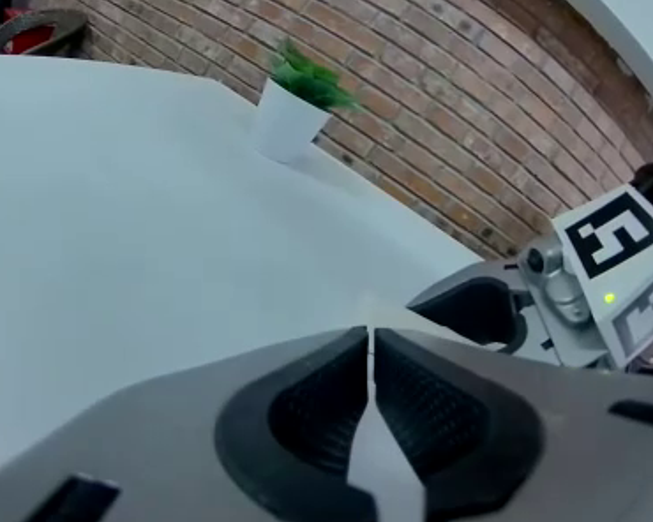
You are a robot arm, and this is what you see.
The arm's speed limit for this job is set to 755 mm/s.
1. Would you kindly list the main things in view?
Potted plant, white table, brick surface, two grippers, black-and-white marker
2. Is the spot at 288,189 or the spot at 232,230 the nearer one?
spot at 232,230
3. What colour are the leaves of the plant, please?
Green
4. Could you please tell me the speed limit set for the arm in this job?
The arm's speed limit is set to 755 mm/s.
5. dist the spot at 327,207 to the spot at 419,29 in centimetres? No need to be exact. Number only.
56
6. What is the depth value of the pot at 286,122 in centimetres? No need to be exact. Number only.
33
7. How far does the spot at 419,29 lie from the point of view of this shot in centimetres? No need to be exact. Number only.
47
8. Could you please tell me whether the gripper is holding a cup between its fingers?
No, there is no cup between the gripper's fingers.
